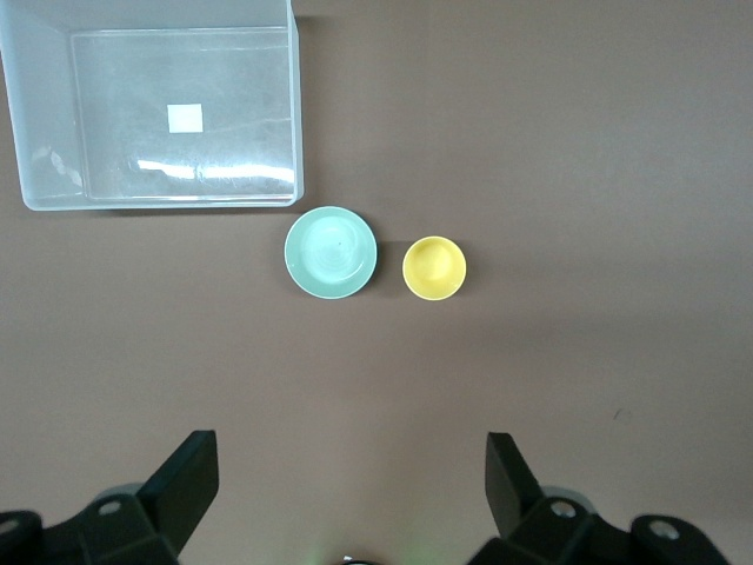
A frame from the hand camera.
Along the line the hand is pointing, how far ahead of the fingertips does the yellow cup at (x=434, y=267) lie?
Answer:
Approximately 43.2cm.
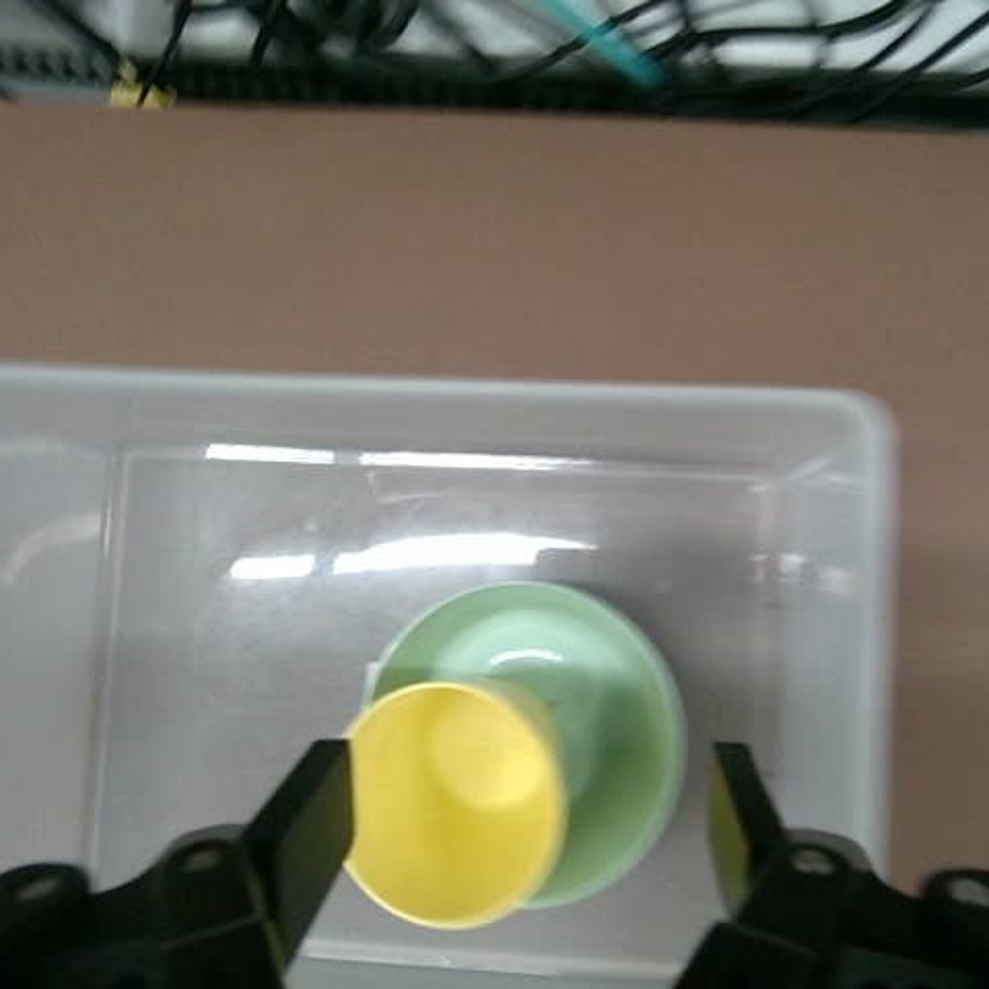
Along the line the hand is pointing, how far ahead of the fingertips does the box at (x=411, y=390) lie?
Answer:
Approximately 10.6cm.
